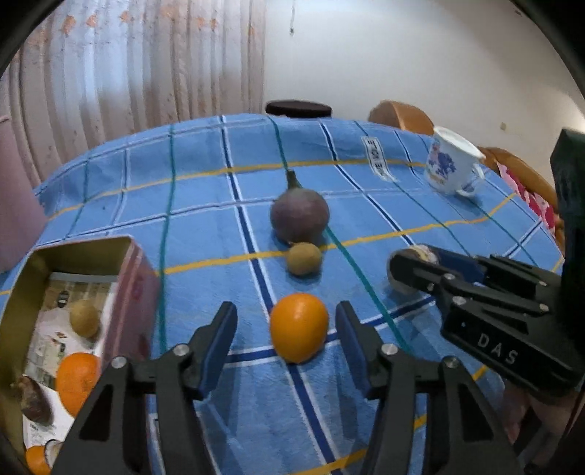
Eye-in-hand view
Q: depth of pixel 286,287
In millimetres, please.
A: 159 millimetres or so.
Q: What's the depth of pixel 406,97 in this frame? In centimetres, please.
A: It's 169.0 centimetres away.
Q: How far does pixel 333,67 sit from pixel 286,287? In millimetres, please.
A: The distance is about 2481 millimetres.
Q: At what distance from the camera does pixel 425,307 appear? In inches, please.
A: Depth: 5.9 inches.
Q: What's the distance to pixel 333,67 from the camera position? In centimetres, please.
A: 168.3 centimetres from the camera.
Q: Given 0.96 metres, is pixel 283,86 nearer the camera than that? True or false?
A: False
